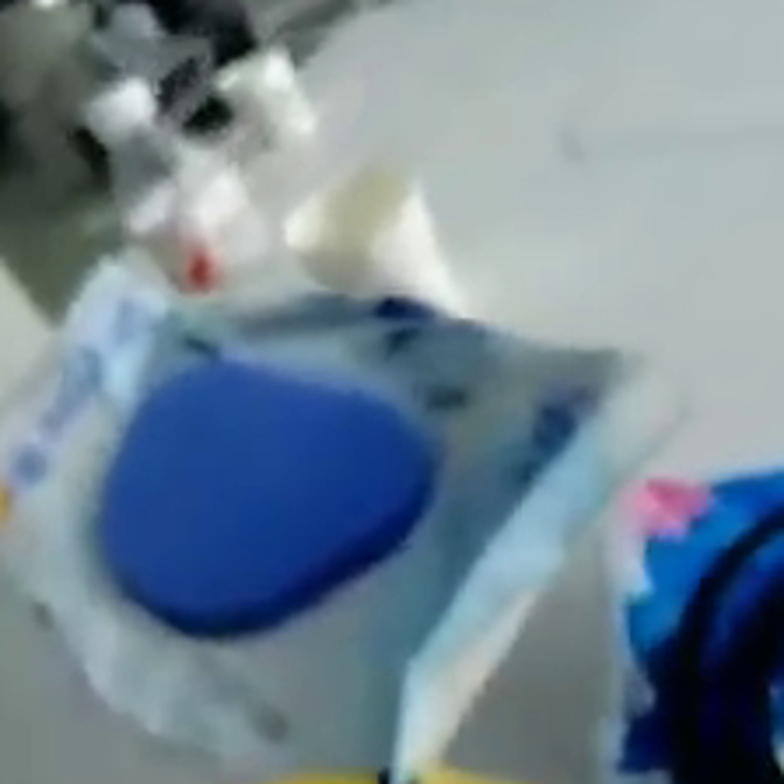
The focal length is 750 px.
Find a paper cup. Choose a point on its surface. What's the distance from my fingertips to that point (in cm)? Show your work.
Where the fingertips would meet: pixel (444, 752), depth ≈ 12.8 cm
Paper cup: pixel (355, 257), depth ≈ 30.5 cm
Forward = object depth − fingertip depth = 30.5 − 12.8 = 17.7 cm
Right of the fingertips ≈ -2.3 cm
Down from the fingertips ≈ -13.5 cm
Straight-line distance = √(forward² + right² + down²) = √(17.7² + (-2.3)² + (-13.5)²) = 22.4 cm
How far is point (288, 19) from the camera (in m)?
2.419
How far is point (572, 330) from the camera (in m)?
0.329
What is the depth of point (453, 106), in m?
0.564
